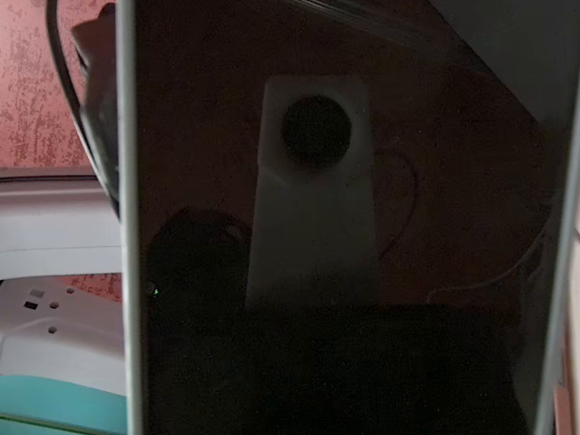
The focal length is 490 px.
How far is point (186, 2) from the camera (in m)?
0.073
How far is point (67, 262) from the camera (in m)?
0.291
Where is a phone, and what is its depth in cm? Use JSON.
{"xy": [360, 18], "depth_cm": 7.5}
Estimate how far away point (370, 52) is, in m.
0.076
